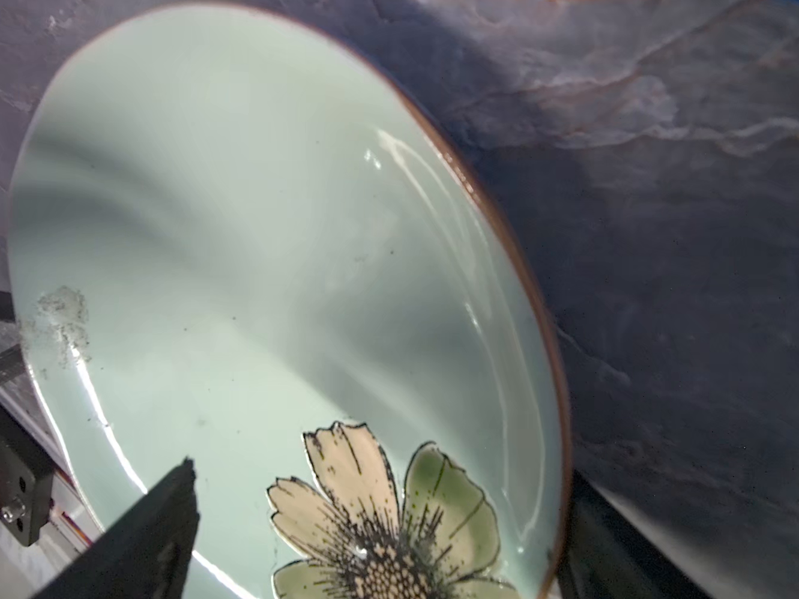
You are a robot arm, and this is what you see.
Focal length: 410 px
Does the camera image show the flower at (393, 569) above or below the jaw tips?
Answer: Below
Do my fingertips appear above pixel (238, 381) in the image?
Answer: No
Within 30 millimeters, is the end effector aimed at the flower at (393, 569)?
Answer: No
